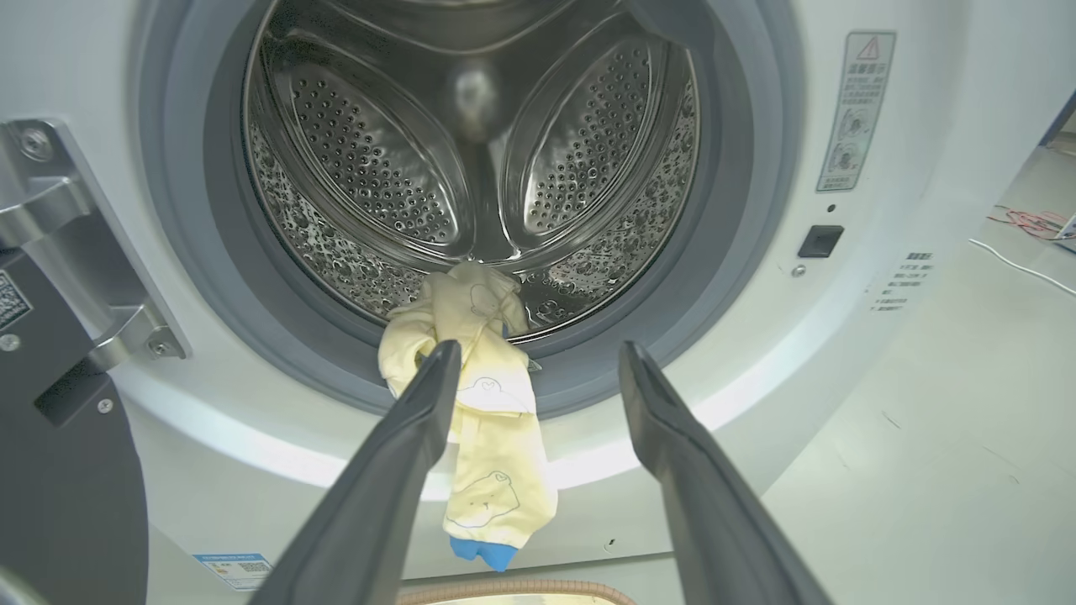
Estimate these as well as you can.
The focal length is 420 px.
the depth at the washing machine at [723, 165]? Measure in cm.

24 centimeters

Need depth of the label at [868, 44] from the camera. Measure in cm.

19 centimeters

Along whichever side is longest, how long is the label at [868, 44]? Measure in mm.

82 millimeters

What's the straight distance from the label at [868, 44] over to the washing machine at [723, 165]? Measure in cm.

8 centimeters

